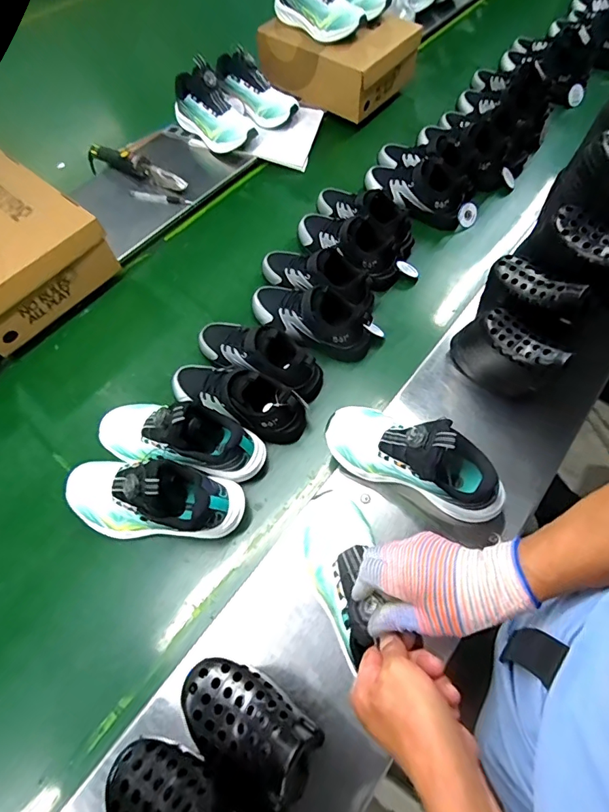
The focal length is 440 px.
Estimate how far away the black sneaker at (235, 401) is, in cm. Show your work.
Edge pixels: (177, 370), (304, 431)
Real size across the line of sight ≈ 21.1 cm
Size in the image = √((304 − 177)² + (431 − 370)²) = 141 px
Depth = focal length × real size ÷ size in the image = 440 × 21.1 ÷ 141 = 65.8 cm
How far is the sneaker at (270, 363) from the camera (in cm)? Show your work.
Edge pixels: (199, 333), (322, 383)
Real size across the line of sight ≈ 21.0 cm
Size in the image = √((322 − 199)² + (383 − 333)²) = 133 px
Depth = focal length × real size ÷ size in the image = 440 × 21.0 ÷ 133 = 69.5 cm
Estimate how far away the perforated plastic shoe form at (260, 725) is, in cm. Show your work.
Edge pixels: (187, 675), (304, 789)
Real size across the line of sight ≈ 14.1 cm
Size in the image = √((304 − 187)² + (789 − 675)²) = 163 px
Depth = focal length × real size ÷ size in the image = 440 × 14.1 ÷ 163 = 38.1 cm
